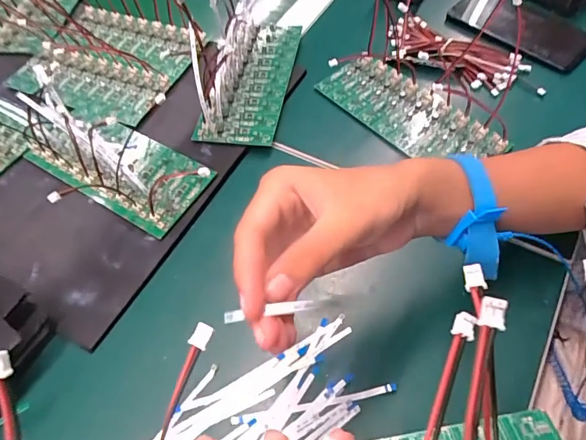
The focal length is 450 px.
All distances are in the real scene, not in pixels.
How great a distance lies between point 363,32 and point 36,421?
0.522 m

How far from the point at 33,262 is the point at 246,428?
0.241 meters

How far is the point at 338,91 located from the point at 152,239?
251 millimetres

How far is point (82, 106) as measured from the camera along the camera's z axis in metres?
0.493

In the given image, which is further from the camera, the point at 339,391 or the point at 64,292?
the point at 64,292

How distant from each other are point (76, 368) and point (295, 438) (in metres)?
0.176

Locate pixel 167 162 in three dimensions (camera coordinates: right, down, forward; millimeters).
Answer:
(-123, -57, 435)

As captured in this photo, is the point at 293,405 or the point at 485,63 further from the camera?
the point at 485,63

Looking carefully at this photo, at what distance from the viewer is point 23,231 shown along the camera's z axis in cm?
41.4

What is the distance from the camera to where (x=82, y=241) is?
0.403m

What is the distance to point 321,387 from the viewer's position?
331 millimetres

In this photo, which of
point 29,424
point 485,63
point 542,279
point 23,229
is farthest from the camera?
point 485,63

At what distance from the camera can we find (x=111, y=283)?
0.379 metres

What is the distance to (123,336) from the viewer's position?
0.356 metres

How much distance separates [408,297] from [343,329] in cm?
6.1

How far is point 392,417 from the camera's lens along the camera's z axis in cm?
31.7

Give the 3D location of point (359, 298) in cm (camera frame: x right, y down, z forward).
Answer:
(5.4, 6.4, 36.6)

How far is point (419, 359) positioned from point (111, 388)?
234 millimetres

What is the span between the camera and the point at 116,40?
0.551 metres

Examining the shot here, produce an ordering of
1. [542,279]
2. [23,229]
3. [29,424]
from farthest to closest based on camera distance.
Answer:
1. [23,229]
2. [542,279]
3. [29,424]

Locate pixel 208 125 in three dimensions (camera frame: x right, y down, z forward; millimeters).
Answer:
(-84, -94, 445)

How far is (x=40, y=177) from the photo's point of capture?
0.443m

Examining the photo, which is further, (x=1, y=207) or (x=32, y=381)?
(x=1, y=207)
